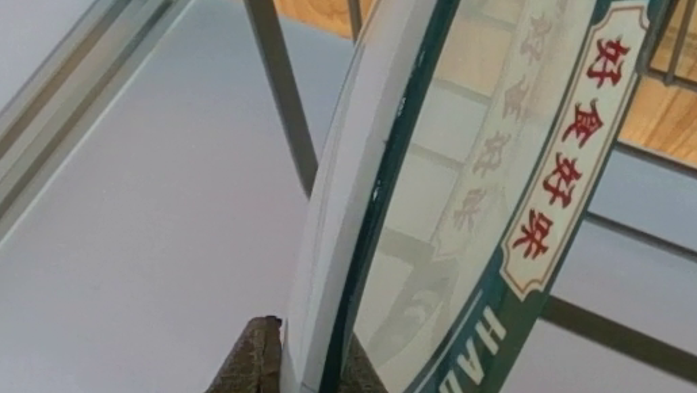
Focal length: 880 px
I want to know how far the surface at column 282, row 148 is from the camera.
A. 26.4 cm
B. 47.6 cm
B.
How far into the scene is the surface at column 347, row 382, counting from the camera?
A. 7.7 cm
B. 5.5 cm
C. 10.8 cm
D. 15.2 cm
C.
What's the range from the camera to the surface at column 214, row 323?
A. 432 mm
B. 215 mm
A.
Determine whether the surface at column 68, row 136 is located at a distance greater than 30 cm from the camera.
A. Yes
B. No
A.
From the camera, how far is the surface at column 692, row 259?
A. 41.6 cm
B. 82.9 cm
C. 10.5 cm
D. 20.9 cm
A.
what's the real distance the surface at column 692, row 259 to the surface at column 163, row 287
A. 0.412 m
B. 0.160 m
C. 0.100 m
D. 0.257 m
D.
